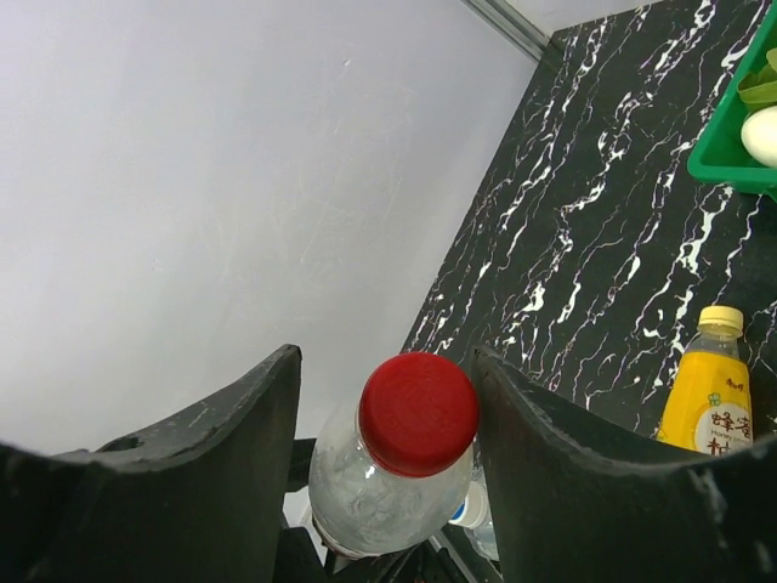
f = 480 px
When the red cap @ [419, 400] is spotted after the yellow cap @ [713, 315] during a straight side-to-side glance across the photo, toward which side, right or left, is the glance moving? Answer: left
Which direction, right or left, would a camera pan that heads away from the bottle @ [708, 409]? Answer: left
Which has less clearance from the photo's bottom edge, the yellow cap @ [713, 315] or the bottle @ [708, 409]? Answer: the bottle
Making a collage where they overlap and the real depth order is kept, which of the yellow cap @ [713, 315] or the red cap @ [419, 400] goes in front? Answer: the red cap
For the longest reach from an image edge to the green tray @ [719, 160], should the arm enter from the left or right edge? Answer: left
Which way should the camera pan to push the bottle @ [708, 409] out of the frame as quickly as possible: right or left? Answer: left
